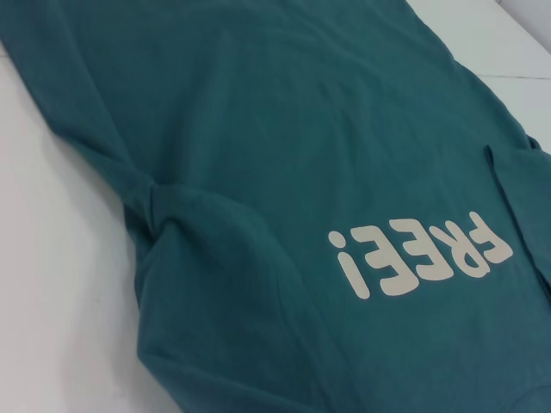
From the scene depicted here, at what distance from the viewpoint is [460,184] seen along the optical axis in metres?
0.46

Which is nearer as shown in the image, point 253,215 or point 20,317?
point 20,317

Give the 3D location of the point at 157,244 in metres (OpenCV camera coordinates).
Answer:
(-0.060, 0.019, 0.279)

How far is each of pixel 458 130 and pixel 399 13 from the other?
21.3 cm

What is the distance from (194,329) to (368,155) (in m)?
0.23

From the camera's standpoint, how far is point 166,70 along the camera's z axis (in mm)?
389

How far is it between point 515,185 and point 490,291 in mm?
151

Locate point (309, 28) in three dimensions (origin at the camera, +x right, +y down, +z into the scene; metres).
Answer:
(0.040, -0.181, 0.527)

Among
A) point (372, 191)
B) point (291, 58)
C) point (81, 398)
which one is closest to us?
point (81, 398)

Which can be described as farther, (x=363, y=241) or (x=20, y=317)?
(x=363, y=241)

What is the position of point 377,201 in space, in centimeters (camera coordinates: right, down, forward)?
(8.0, -0.6, 39.2)

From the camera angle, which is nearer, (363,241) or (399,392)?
(399,392)

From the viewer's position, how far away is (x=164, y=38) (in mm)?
415

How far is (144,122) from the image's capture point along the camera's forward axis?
1.127 ft

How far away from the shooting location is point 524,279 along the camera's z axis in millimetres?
405

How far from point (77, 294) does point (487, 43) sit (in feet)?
2.25

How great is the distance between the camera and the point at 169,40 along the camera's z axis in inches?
16.35

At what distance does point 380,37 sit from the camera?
0.58 metres

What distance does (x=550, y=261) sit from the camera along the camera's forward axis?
16.92 inches

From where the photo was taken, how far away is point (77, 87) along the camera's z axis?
1.100ft

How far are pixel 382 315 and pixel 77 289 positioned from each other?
0.17 meters

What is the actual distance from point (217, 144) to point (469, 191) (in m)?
0.23

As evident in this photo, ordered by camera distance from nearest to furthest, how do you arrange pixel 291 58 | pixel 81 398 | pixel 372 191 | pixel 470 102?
pixel 81 398, pixel 372 191, pixel 291 58, pixel 470 102
